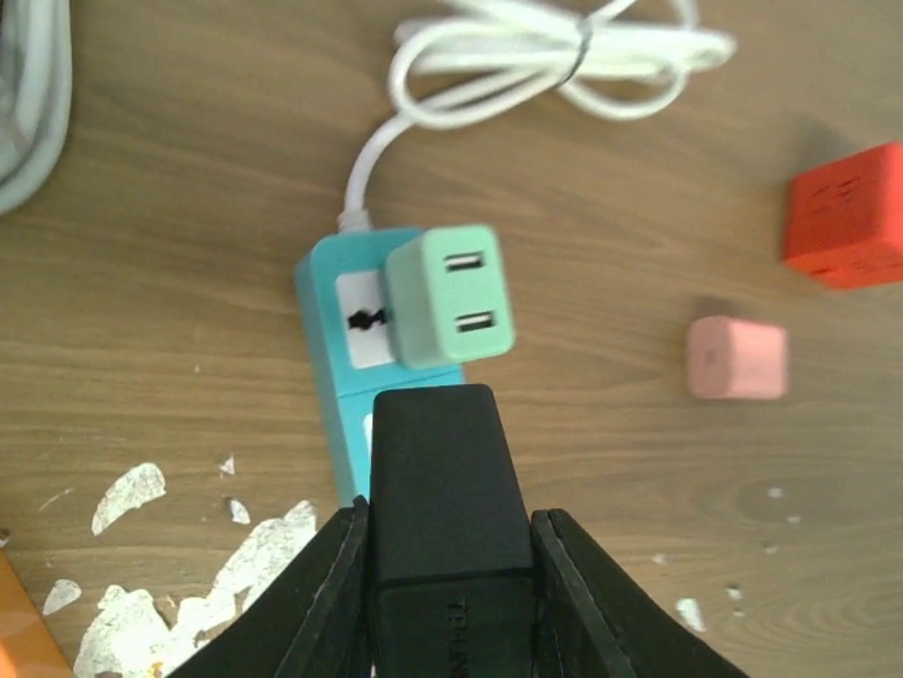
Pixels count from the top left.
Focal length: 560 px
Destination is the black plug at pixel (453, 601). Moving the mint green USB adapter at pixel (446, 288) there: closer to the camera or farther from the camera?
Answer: Closer.
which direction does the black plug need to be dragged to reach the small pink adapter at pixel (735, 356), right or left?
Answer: Right.
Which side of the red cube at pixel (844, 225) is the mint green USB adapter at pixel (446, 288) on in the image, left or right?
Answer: Left.
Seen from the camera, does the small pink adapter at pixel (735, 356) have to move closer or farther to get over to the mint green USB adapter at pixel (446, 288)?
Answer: Closer.
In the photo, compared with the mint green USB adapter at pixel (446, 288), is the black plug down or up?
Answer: Down.
